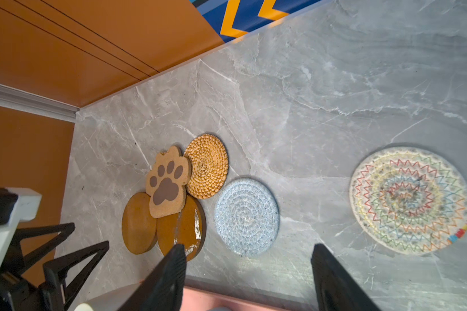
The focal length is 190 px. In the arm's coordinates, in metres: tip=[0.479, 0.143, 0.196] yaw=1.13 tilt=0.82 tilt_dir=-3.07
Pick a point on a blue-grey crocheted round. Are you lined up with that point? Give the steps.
Blue-grey crocheted round: at (245, 210)
Going straight down, the gripper lands at: (313, 214)
Gap right in the image ≈ -0.098 m
Gap up in the image ≈ 0.001 m
Image right, in the arm's axes = (cos(yaw), sin(yaw)) = (cos(1.13), sin(1.13)) = (0.427, 0.904)
Image up, in the arm's axes = (-sin(yaw), cos(yaw)) = (-0.904, 0.427)
Move = gap right · image right + gap up · image up = -0.098 · (0.427, 0.904) + 0.001 · (-0.904, 0.427) = (-0.043, -0.088) m
New position = tip + move = (0.479, 0.143) + (-0.043, -0.088) = (0.436, 0.055) m
Length of the move = √((-0.043)² + (-0.088)²) = 0.098 m
Lined up (within 0.02 m)? 0.098 ≥ 0.02, so no
